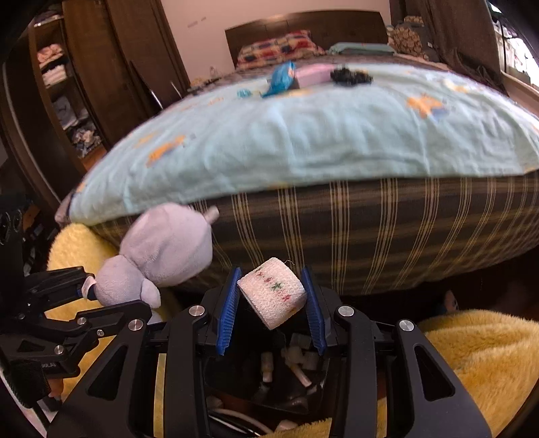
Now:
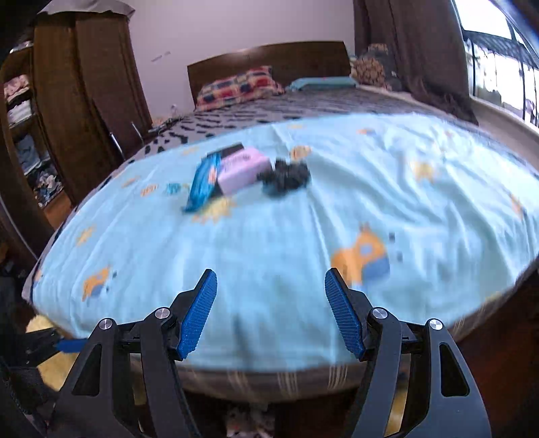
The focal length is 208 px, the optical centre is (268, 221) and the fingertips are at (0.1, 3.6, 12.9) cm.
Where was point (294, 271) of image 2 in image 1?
[382, 103]
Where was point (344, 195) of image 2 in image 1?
[403, 84]
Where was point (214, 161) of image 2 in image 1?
[290, 64]
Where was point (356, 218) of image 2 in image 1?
[416, 91]
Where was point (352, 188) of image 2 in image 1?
[408, 84]
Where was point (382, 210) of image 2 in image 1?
[434, 92]
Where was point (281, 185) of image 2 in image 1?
[352, 79]
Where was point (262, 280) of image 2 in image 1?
[359, 107]
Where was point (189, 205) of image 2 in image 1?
[271, 91]
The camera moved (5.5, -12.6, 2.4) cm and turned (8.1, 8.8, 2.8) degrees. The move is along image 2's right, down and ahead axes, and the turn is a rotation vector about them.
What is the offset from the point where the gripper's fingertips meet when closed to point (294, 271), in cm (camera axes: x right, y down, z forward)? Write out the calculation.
Same point in image 1: (382, 103)
Lens distortion: too large to triangulate
Depth ≈ 15.1 cm
Right of the camera = (x - centre x) · depth / focal length = (294 - 268) · 15.1 / 208 = 1.9 cm
Down from the camera = (y - centre y) · depth / focal length = (271 - 221) · 15.1 / 208 = 3.6 cm
From the fingertips = (right, down, depth) - fingertips = (1.9, 3.6, 15.1) - (0.1, 3.6, 12.9) = (1.8, 0.0, 2.2) cm
Between the fingers? no
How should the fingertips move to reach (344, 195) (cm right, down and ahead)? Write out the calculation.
Same point in image 1: (403, 84)
Lens distortion: too large to triangulate
Depth ≈ 20.0 cm
Right of the camera ≈ 7.7 cm
Down from the camera ≈ -2.7 cm
From the fingertips = (right, down, depth) - fingertips = (7.7, -2.7, 20.0) - (0.1, 3.6, 12.9) = (7.6, -6.3, 7.1) cm
Between the fingers? no
